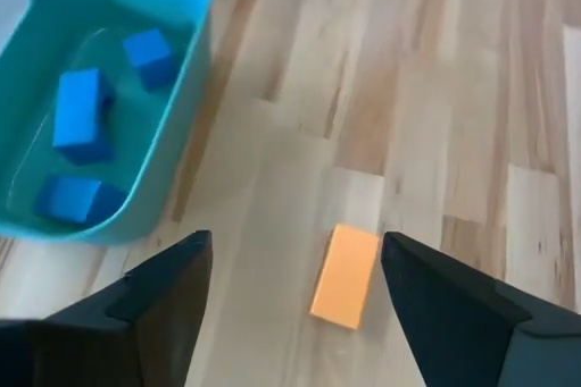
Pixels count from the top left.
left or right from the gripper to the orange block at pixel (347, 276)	right
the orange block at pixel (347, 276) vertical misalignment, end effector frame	down: 7.5 cm
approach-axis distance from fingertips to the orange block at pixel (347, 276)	9.9 cm
